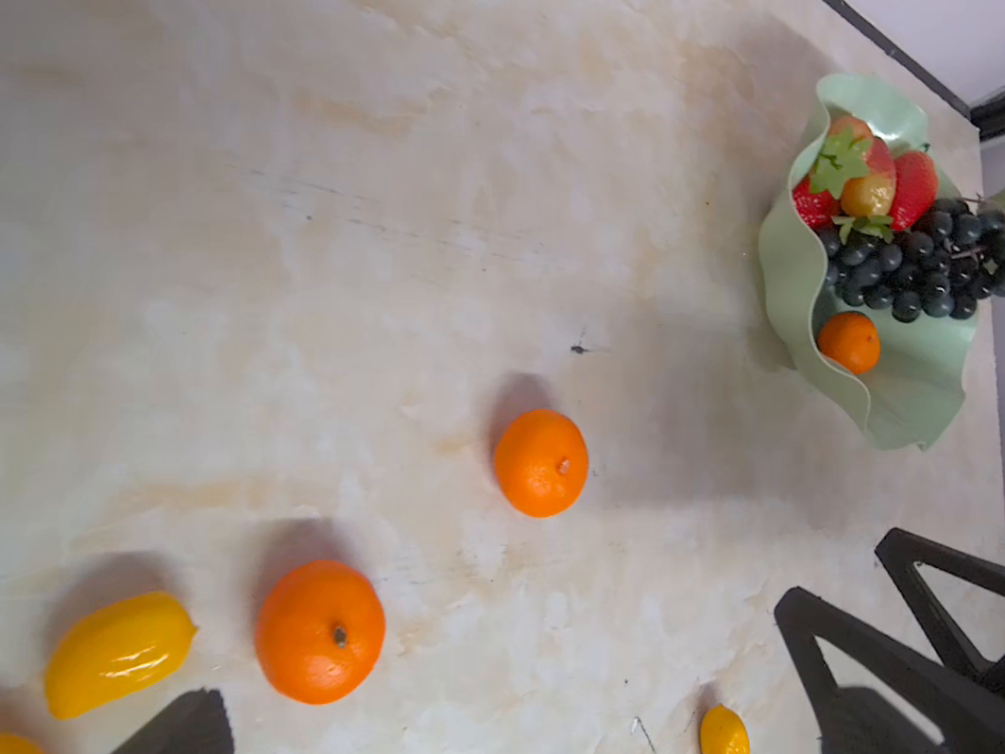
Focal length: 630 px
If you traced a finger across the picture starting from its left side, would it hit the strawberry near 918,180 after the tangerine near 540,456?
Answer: yes
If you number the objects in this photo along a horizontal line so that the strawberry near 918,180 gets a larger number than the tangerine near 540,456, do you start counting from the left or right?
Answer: left
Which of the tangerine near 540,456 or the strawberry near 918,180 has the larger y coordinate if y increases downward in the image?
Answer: the tangerine
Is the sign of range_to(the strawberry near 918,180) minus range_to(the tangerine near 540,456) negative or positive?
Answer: positive
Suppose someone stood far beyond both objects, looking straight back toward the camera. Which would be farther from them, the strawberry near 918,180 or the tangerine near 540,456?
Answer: the tangerine
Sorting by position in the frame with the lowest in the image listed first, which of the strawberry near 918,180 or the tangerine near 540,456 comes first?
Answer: the tangerine
